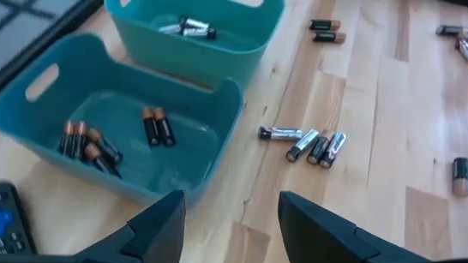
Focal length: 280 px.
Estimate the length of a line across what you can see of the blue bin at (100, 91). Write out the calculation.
Actual span ≈ 21.2 cm
Edges: (22, 72), (220, 156)
Span in the image = sqrt((220 - 22)^2 + (156 - 72)^2) = 215 px
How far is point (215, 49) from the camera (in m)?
0.294
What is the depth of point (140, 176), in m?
0.297
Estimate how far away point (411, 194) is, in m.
0.309
